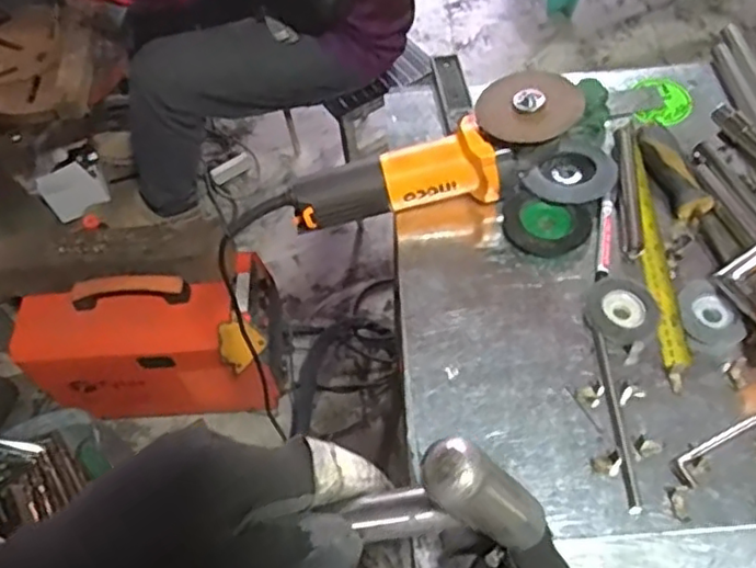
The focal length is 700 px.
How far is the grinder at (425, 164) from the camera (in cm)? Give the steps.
Edge pixels: (301, 232), (582, 93)
Actual size across the view ≈ 30.5 cm
Size in pixels = √((582 - 301)² + (232 - 93)²) = 313 px
Distance from the camera = focal length · actual size / size in pixels = 700 · 30.5 / 313 = 68.2 cm
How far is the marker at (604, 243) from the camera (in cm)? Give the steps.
Edge pixels: (609, 195), (602, 278)
Actual size across the view ≈ 7.8 cm
Size in pixels = √((609 - 602)² + (278 - 195)²) = 83 px
Distance from the camera = focal length · actual size / size in pixels = 700 · 7.8 / 83 = 65.8 cm
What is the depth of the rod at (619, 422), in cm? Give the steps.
Edge pixels: (598, 332), (636, 515)
Actual size across the view ≈ 15.3 cm
Size in pixels = √((636 - 598)² + (515 - 332)²) = 187 px
Distance from the camera = focal length · actual size / size in pixels = 700 · 15.3 / 187 = 57.3 cm
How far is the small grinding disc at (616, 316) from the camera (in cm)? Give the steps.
Edge pixels: (584, 311), (658, 311)
Actual size across the view ≈ 6.6 cm
Size in pixels = 658 - 584 = 74 px
Distance from the camera = focal length · actual size / size in pixels = 700 · 6.6 / 74 = 62.4 cm
